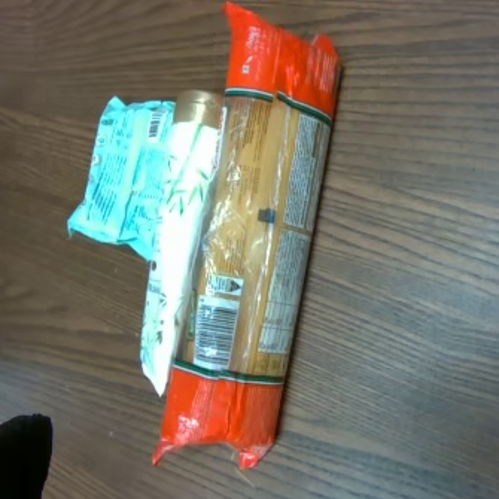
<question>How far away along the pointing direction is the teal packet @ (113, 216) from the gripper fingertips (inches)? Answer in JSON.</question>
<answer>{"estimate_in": 11.3}</answer>
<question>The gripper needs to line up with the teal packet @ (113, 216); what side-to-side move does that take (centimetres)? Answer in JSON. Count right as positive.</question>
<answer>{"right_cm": -13.2}</answer>
